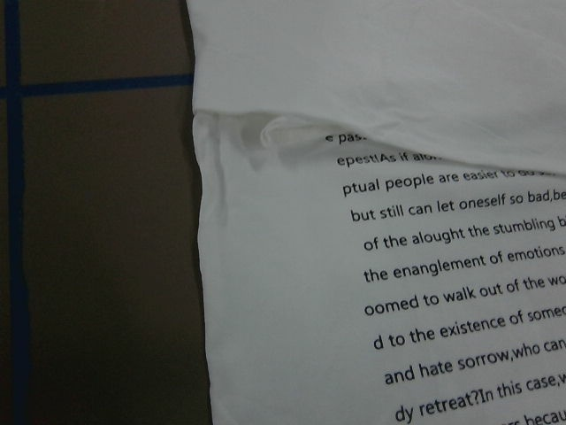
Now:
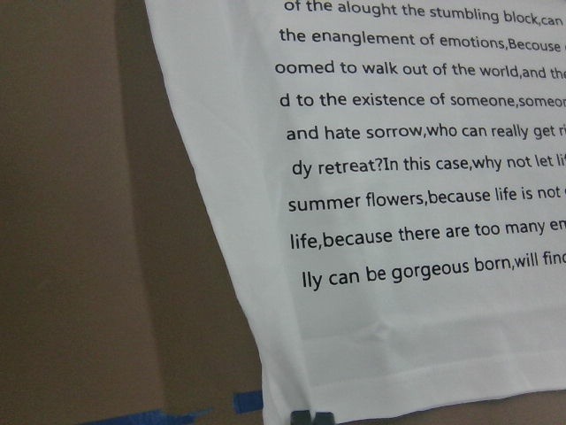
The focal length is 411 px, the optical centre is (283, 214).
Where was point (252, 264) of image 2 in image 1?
out of view
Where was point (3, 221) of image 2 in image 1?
out of view
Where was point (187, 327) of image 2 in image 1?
out of view
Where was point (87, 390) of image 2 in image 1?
out of view
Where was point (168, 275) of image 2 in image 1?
out of view
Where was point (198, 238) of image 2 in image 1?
out of view
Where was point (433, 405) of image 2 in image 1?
out of view
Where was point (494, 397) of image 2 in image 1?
out of view
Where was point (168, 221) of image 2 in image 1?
out of view
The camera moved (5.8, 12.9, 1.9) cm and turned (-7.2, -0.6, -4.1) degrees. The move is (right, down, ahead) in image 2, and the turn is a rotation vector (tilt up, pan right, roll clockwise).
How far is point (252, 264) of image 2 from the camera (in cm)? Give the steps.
Same point in image 1: out of view, so can't triangulate
Estimated depth ≈ 21.4 cm
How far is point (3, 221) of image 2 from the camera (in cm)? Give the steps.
Same point in image 1: out of view, so can't triangulate
Estimated depth ≈ 21.8 cm
